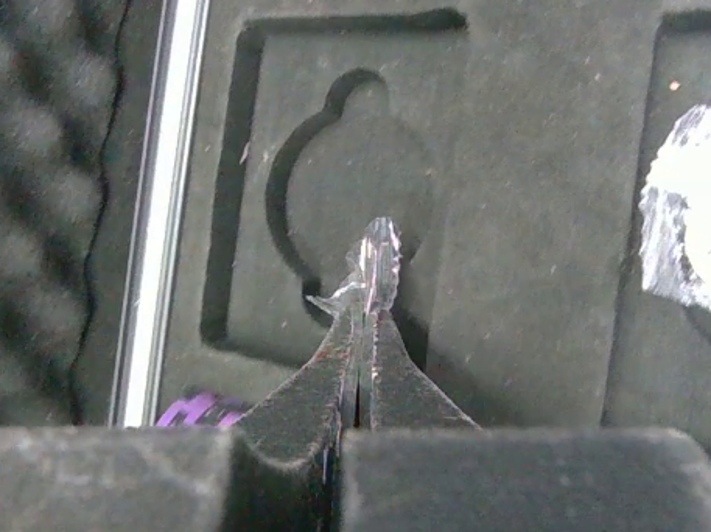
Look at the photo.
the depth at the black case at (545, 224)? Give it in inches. The black case at (545, 224) has a depth from the camera of 5.1 inches.
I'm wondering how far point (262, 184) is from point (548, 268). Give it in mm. distance from point (548, 268) to point (262, 184) is roughly 87 millimetres
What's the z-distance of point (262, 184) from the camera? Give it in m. The range from the camera to point (262, 184) is 0.178 metres.
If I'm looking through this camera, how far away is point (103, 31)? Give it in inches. In camera coordinates, point (103, 31) has a depth of 6.8 inches.
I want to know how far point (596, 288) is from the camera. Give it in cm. Point (596, 288) lies at roughly 12.4 centimetres from the camera.
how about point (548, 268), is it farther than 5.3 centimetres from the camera yes
